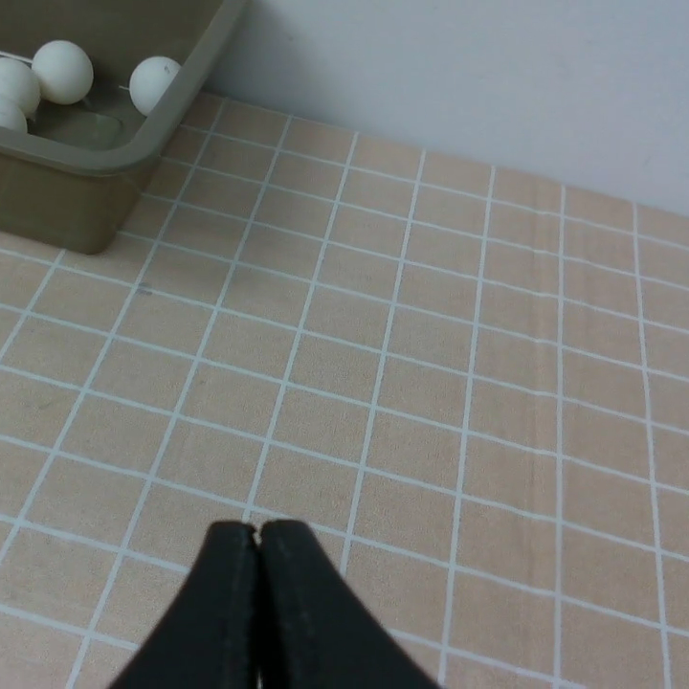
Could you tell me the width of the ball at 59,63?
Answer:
About 3.6 cm.
